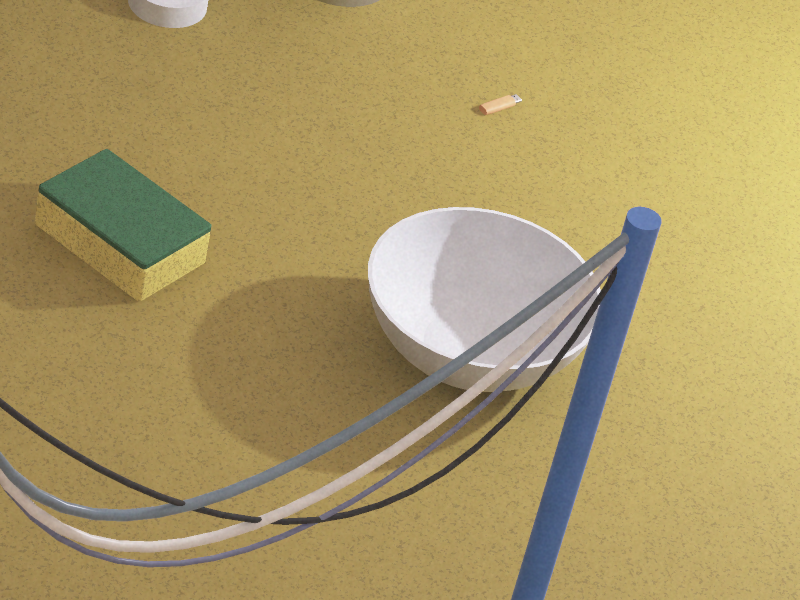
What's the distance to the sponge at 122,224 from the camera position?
1.98 m
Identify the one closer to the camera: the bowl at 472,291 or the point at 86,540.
the point at 86,540
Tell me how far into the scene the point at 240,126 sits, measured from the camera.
2.14 m
